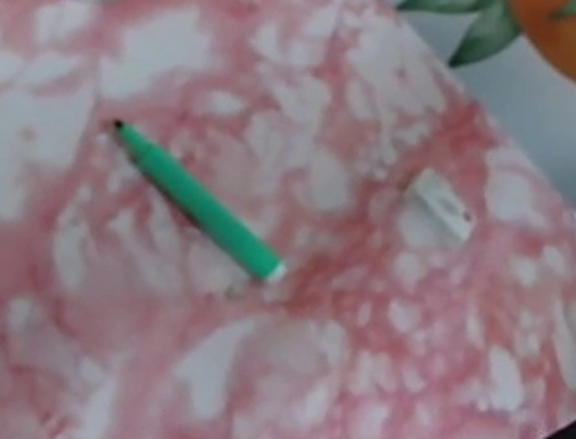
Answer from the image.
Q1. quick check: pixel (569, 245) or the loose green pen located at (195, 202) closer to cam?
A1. From the camera's viewpoint, the closer of pixel (569, 245) and the loose green pen located at (195, 202) is the loose green pen located at (195, 202).

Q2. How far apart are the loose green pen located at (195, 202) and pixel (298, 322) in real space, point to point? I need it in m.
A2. Measured in 3D, the distance from the loose green pen located at (195, 202) to pixel (298, 322) is 0.087 m.

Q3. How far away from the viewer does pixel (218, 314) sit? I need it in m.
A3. In this image, the depth of pixel (218, 314) is roughly 0.392 m.

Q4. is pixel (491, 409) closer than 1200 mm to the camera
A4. yes

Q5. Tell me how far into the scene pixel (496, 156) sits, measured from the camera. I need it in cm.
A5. The range from the camera to pixel (496, 156) is 63.6 cm.

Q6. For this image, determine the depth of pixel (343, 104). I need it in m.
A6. From the lens, pixel (343, 104) is about 0.540 m away.

